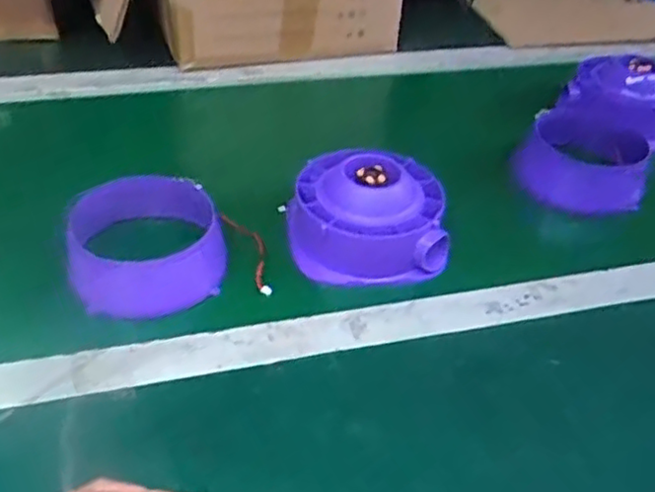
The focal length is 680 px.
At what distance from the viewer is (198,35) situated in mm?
817

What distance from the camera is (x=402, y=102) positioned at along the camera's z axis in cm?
82.5

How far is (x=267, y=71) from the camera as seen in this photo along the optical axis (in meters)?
0.81

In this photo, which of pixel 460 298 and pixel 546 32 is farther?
pixel 546 32

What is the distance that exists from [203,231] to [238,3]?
342 mm

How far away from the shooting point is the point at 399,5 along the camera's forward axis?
0.84 m

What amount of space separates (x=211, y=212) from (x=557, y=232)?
367mm

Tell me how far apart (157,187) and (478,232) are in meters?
0.41

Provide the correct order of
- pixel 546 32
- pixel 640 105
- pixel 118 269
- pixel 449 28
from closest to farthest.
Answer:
pixel 118 269
pixel 640 105
pixel 449 28
pixel 546 32

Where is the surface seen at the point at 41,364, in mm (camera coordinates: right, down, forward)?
(-200, 82, 475)

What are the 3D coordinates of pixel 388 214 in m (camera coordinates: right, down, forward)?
(0.050, -0.026, 0.561)

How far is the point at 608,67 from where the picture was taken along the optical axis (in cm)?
79.8

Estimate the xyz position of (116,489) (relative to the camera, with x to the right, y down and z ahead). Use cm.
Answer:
(-11.5, 13.3, 37.0)

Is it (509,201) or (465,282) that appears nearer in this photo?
(509,201)

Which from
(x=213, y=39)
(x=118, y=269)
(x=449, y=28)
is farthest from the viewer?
(x=449, y=28)

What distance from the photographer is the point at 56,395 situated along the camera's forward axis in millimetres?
457

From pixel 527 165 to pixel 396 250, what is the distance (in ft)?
0.72

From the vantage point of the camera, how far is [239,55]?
841 millimetres

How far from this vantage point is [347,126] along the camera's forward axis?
35.42 inches

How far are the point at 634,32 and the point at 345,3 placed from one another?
0.46 metres

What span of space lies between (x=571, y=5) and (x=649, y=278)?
27.94 inches

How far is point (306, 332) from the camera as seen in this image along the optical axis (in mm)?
510

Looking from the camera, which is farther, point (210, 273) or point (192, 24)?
point (192, 24)
